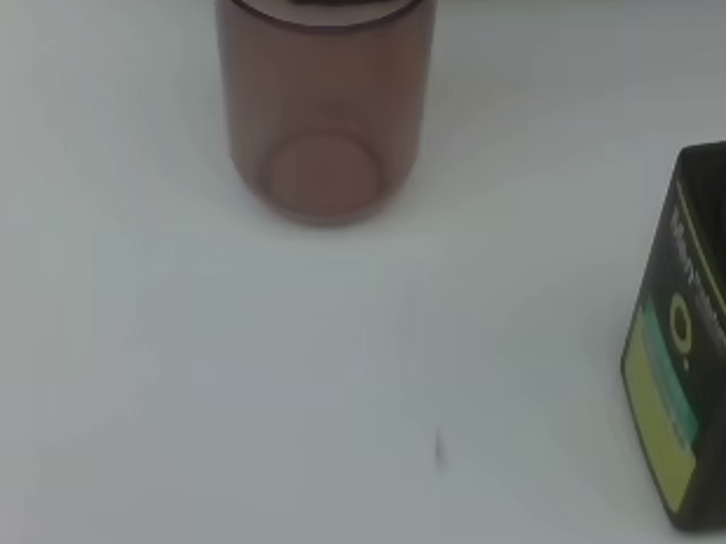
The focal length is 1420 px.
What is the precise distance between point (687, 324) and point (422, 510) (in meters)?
0.095

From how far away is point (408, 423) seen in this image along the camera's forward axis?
42.9cm

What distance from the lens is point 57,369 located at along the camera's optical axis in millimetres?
435

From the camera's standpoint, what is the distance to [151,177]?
48.2 centimetres

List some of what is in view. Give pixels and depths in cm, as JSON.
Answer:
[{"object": "cup", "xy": [324, 52], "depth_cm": 40.0}]

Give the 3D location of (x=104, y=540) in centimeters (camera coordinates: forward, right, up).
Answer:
(40.2, -7.2, -7.5)

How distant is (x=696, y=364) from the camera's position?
1.206 feet

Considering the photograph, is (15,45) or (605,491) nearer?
(605,491)

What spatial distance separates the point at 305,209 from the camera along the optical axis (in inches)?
18.22

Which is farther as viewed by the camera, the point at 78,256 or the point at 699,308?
the point at 78,256

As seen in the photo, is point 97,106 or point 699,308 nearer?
point 699,308

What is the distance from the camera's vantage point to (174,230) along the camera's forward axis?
18.44 inches

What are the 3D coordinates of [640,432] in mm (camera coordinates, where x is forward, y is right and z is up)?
(424, 82, -47)

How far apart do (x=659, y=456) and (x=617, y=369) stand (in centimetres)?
4.1

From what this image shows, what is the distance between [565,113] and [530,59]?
0.095 feet

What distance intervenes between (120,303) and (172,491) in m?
0.069

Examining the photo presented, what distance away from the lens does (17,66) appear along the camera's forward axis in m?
0.510

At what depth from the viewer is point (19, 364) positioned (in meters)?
0.435
